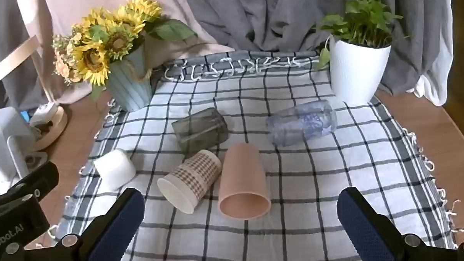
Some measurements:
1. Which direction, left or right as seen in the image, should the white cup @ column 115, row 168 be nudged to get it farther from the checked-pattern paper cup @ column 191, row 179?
left
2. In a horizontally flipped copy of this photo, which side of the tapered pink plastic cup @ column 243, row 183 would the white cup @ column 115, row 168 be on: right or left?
right
